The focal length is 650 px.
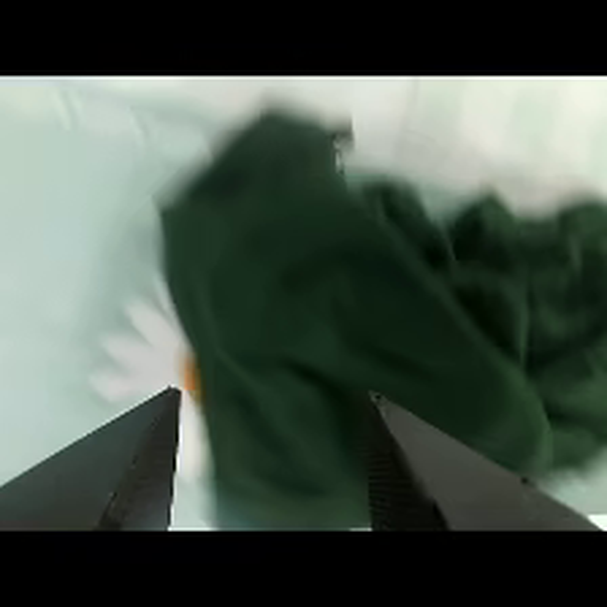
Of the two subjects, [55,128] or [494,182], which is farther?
[494,182]

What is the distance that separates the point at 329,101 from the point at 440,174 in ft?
0.28

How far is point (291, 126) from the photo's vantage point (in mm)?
325

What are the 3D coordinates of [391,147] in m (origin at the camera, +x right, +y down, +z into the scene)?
(0.061, -0.094, 0.367)

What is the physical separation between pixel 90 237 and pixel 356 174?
14.8 cm

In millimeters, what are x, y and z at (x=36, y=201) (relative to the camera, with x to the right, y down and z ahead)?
(-106, -48, 280)

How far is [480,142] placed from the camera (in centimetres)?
39.7

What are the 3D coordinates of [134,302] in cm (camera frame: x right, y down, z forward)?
(-7.0, -0.6, 30.7)

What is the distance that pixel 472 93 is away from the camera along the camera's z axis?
389mm

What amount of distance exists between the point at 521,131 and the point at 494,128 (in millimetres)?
24

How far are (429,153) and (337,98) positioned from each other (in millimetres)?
69

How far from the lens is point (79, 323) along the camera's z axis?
0.971 feet

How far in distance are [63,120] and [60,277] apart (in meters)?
0.07

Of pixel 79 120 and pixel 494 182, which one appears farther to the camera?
pixel 494 182

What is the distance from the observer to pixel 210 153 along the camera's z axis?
1.034 ft

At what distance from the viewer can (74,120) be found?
28.3 centimetres

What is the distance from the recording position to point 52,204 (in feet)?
0.93

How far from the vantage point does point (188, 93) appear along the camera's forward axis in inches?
12.08

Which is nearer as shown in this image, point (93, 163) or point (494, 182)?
point (93, 163)

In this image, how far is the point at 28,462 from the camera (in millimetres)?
296

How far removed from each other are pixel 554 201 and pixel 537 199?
0.02 meters
